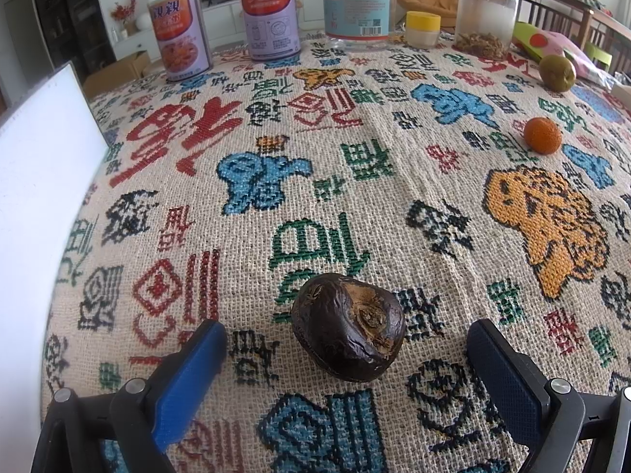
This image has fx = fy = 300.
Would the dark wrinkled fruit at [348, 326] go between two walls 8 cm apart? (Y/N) Y
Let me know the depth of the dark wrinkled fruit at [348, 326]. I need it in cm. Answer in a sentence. From the viewpoint of this photo, the dark wrinkled fruit at [348, 326] is 8.5 cm away.
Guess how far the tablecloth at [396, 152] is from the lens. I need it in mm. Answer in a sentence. Along the camera's viewing axis, the tablecloth at [396, 152] is 175 mm out.
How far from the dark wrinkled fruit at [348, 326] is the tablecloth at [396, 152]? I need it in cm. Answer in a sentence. A straight line from the tablecloth at [396, 152] to the dark wrinkled fruit at [348, 326] would be 12.3 cm long.
